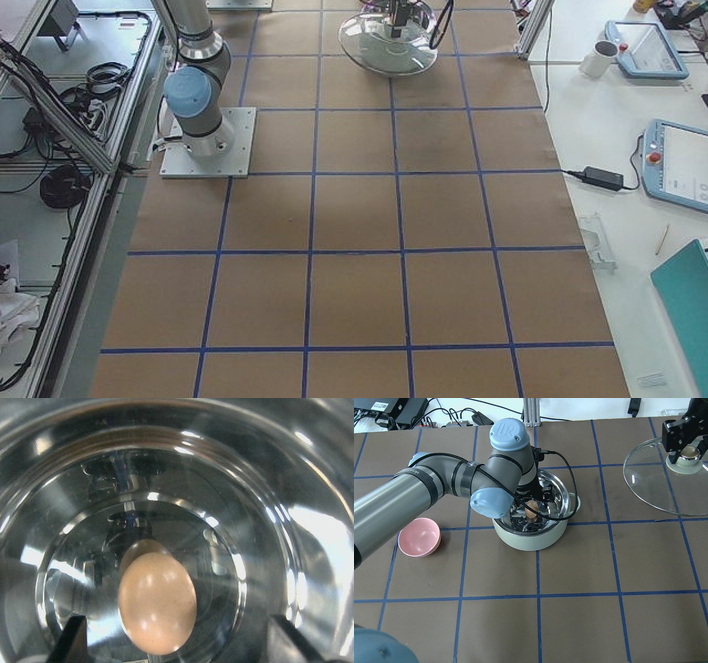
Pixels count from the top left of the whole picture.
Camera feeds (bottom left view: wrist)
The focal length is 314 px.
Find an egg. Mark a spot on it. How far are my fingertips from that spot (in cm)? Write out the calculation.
Where the fingertips would meet: pixel (175, 625), depth: about 16.0 cm
Egg: pixel (156, 601), depth: about 16.0 cm
Ahead = object depth - fingertip depth = 16.0 - 16.0 = 0.0 cm
Right of the fingertips: about -1.0 cm
Down from the fingertips: about -1.2 cm
Straight-line distance = sqrt(ahead^2 + right^2 + down^2) = sqrt(0.0^2 + (-1.0)^2 + (-1.2)^2) = 1.6 cm
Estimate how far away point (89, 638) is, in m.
0.193
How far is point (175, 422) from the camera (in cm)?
14.4
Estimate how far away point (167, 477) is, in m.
0.182
